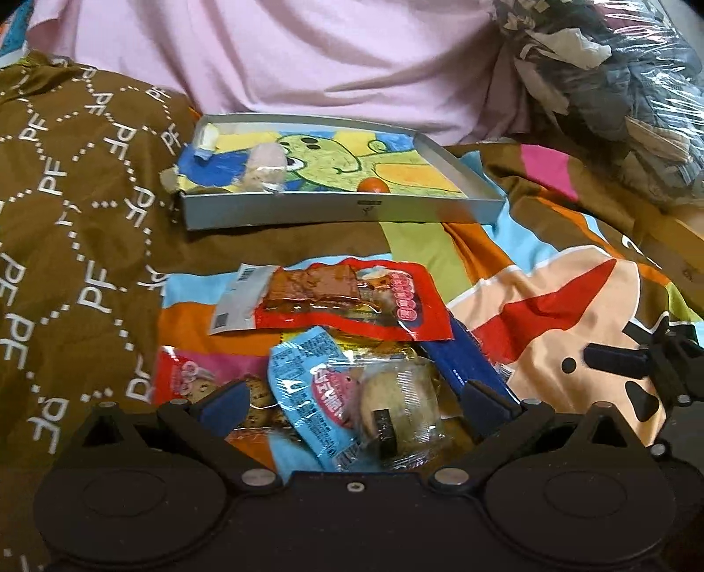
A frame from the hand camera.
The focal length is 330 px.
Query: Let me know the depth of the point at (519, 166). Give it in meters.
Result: 0.388
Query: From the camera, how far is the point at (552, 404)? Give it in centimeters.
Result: 21.7
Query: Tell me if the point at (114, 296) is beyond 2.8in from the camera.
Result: yes
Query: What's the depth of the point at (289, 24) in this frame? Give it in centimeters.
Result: 35.5
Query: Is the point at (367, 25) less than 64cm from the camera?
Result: yes
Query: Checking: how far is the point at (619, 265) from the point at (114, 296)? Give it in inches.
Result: 18.5
